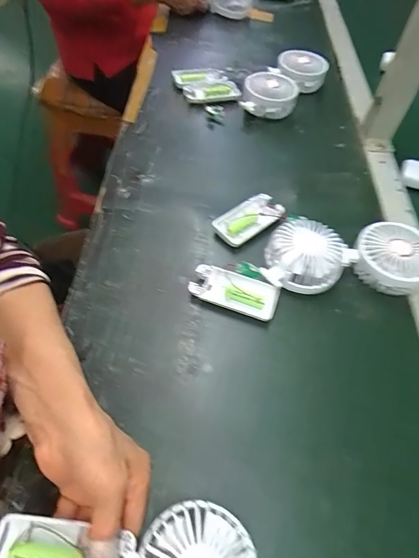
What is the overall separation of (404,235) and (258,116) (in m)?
0.323

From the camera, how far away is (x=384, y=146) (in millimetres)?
597

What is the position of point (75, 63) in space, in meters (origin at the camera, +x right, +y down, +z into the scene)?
(-0.322, -0.517, 0.876)

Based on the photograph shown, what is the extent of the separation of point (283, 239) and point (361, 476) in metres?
0.256

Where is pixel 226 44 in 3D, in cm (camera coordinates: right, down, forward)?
(3.5, -47.7, 74.1)

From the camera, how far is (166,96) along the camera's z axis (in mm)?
639

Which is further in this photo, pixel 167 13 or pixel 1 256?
pixel 167 13

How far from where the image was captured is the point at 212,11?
31.94 inches

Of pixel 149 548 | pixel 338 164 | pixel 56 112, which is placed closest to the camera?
pixel 149 548

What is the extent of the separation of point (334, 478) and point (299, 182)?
38.4 centimetres

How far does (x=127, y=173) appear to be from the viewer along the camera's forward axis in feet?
1.713

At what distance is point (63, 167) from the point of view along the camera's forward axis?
44.43 inches

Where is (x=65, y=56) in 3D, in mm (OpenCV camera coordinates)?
(-343, -533, 874)

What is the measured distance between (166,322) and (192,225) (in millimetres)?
144

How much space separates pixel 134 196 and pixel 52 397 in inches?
11.91

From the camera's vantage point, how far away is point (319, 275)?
1.371ft

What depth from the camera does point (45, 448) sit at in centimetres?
26.9

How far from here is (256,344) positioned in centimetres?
39.4

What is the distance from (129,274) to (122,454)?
21.7cm

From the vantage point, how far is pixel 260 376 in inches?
14.68

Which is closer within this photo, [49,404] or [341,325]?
[49,404]

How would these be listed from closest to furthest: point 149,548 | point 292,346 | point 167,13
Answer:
point 149,548 < point 292,346 < point 167,13

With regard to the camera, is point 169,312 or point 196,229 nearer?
point 169,312
